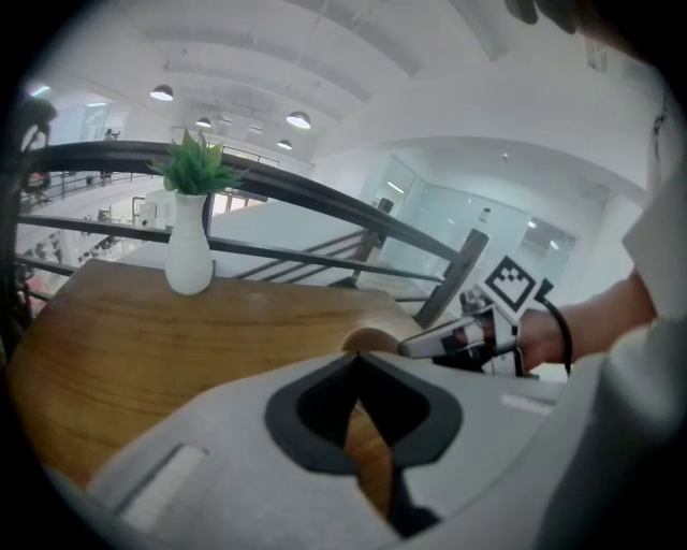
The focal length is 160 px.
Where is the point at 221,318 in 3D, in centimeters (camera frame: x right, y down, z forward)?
(-25.4, 9.0, 26.3)

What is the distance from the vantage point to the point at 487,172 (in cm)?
228.3

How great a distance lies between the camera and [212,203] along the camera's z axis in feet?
1.091

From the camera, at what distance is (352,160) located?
11.217ft

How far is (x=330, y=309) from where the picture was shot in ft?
1.431

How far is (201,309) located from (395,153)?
3.934 m

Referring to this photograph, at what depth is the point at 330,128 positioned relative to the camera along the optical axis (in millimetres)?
4172

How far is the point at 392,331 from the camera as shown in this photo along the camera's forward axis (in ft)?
1.499

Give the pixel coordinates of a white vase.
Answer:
(189, 252)

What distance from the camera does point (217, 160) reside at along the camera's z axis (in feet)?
0.674

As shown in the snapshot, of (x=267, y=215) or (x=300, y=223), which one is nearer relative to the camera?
(x=267, y=215)

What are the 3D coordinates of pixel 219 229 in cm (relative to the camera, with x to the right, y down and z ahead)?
(-146.0, -48.7, 148.1)

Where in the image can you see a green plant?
(196, 164)

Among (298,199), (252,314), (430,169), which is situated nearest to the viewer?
(252,314)

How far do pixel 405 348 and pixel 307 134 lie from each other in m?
6.724

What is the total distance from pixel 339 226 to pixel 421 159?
282.8 centimetres

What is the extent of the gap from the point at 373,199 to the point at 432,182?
178.8cm

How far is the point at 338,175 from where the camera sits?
3.850m

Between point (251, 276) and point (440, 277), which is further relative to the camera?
point (251, 276)
